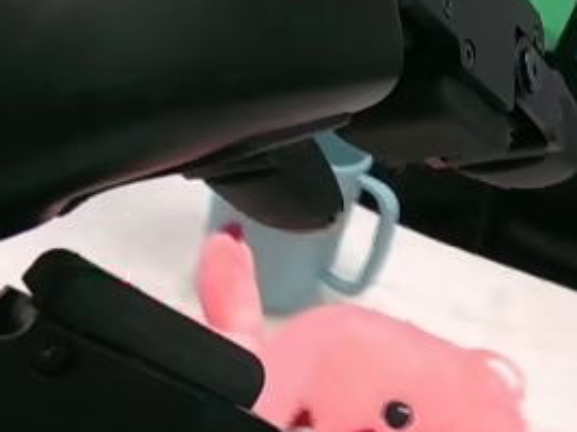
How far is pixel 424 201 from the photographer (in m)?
0.785

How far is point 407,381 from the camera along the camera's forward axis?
0.291 meters

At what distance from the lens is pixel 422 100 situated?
12.8 cm

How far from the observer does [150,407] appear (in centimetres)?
9.4

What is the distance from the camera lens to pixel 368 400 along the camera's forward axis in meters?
0.285

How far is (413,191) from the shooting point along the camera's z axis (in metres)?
0.785

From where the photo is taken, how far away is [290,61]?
8.0cm

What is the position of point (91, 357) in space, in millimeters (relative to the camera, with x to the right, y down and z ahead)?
(-20, 15, 91)

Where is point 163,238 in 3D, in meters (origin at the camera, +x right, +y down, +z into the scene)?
(-0.071, 0.014, 0.514)

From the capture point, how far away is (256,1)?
0.077 metres

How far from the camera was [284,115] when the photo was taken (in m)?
0.082
